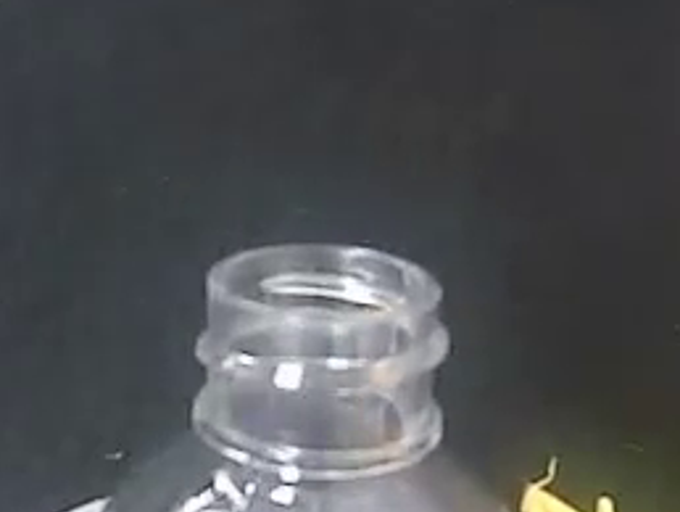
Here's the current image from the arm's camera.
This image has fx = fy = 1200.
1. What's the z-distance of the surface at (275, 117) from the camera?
21.1 cm
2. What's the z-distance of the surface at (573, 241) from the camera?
20.1 cm
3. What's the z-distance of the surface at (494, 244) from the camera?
20.1 cm
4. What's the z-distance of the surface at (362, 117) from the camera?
21.0 cm
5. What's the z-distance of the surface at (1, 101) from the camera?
21.4 cm
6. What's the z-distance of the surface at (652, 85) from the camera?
21.0 cm
